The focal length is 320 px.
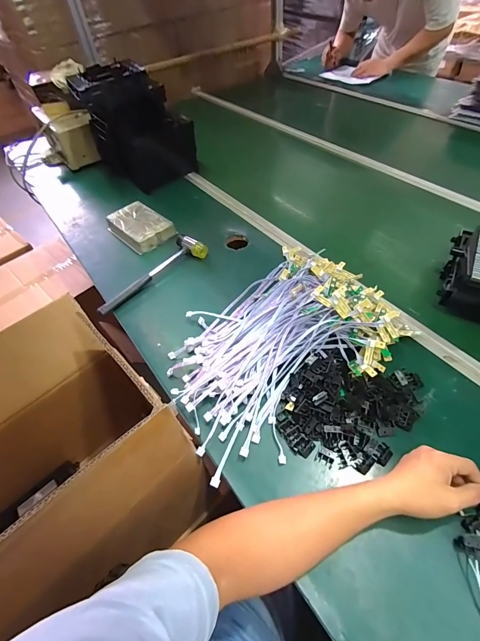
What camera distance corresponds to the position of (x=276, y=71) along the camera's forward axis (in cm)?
167.2

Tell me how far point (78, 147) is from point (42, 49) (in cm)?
66.5

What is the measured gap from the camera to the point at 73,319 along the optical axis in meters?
0.51

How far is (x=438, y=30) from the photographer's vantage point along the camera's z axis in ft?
4.41

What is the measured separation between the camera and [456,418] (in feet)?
1.56

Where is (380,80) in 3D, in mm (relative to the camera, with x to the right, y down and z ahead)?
(650, -1108, 1475)

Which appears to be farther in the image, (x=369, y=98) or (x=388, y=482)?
(x=369, y=98)

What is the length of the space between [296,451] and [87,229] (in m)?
0.77

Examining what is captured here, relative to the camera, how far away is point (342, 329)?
1.797ft

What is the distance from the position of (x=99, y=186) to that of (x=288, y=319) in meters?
0.86

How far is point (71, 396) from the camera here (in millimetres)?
508

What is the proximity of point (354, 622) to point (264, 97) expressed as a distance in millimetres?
2073

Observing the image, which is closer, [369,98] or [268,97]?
[369,98]

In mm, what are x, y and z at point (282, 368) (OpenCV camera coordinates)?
(68, 77, 515)

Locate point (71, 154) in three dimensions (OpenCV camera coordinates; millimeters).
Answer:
(-539, -529, 1017)

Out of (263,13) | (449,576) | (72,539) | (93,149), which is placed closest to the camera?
(72,539)

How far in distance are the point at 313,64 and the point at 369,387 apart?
1.84 meters

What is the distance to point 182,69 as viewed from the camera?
144.1cm

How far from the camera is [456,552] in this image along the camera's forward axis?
37.8cm

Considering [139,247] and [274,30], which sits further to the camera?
[274,30]

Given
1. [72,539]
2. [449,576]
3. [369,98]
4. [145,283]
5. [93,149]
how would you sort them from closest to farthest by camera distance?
[72,539]
[449,576]
[145,283]
[93,149]
[369,98]

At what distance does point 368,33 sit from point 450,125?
4.713 ft

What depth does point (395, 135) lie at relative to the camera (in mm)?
1501
